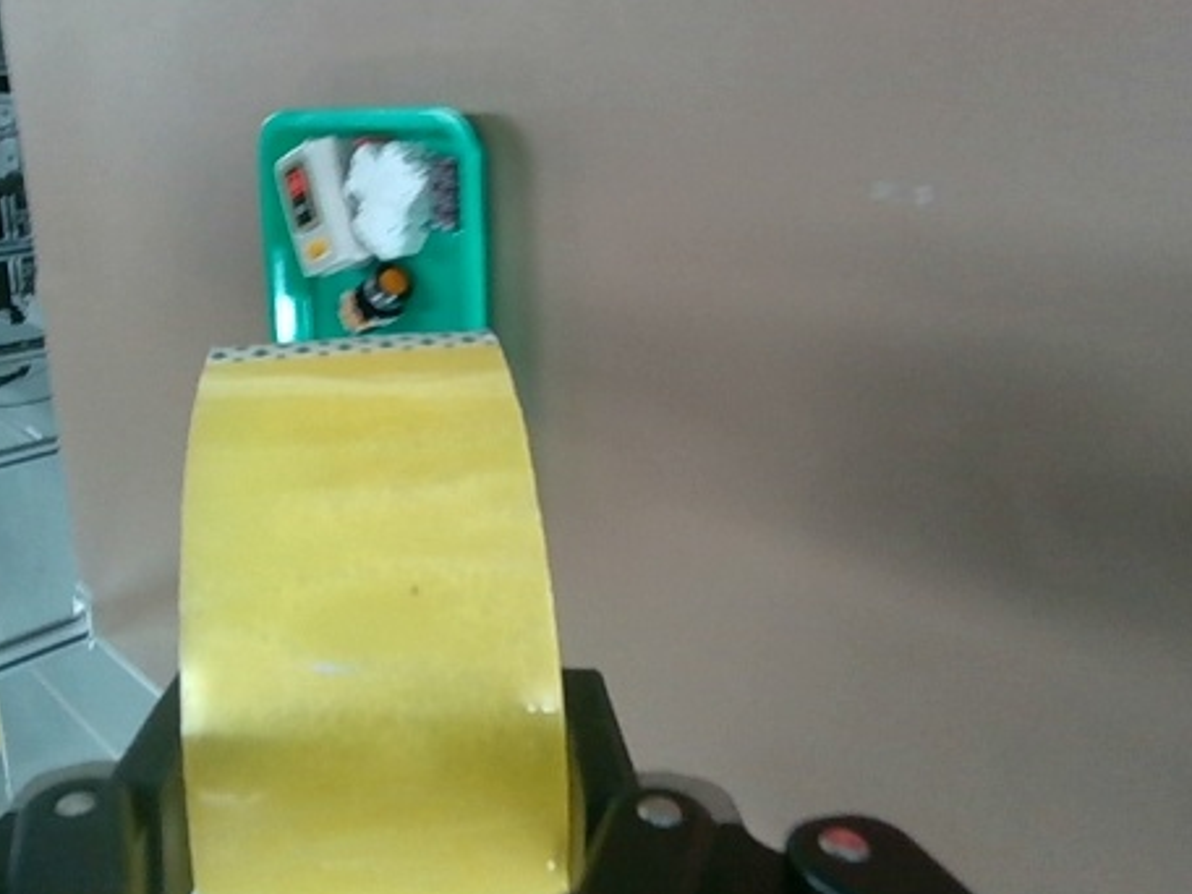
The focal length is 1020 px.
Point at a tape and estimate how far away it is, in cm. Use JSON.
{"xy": [369, 646], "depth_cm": 12.9}
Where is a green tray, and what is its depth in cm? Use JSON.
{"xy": [450, 267], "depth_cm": 74.7}
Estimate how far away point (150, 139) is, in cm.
105.4
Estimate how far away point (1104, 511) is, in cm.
47.1
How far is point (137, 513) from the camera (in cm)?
126.1
